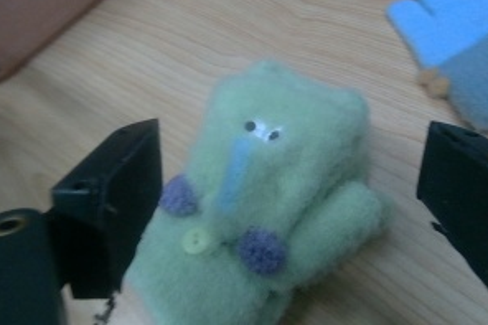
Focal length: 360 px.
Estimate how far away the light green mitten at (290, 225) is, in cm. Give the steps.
Actual size ≈ 7.1 cm
Endpoints: (185, 171), (347, 255)
Apparent size = √((347 - 185)² + (255 - 171)²) = 182 px
Distance from the camera = focal length · actual size / apparent size = 360 · 7.1 / 182 = 14.0 cm
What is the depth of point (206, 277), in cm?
12.6
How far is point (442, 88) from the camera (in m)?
0.18
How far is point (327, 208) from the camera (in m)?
0.14
